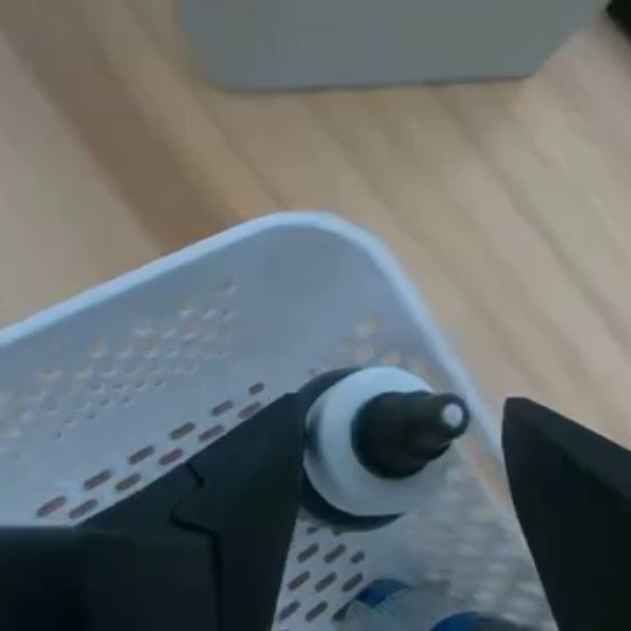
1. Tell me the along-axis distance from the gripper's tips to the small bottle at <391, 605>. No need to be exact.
Approx. 0.04 meters.
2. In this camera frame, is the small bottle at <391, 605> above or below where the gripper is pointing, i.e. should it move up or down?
That's a move down.
